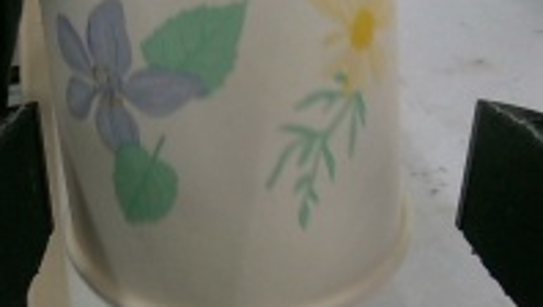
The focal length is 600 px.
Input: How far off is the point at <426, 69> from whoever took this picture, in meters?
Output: 0.304 meters.
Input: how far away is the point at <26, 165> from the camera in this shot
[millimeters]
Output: Somewhere near 98 millimeters.
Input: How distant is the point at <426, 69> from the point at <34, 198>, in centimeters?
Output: The distance is about 23.8 centimeters.
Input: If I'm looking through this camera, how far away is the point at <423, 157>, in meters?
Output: I'd estimate 0.255 meters.
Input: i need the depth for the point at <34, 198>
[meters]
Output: The depth is 0.102 meters.
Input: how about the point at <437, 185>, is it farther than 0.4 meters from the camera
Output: No.
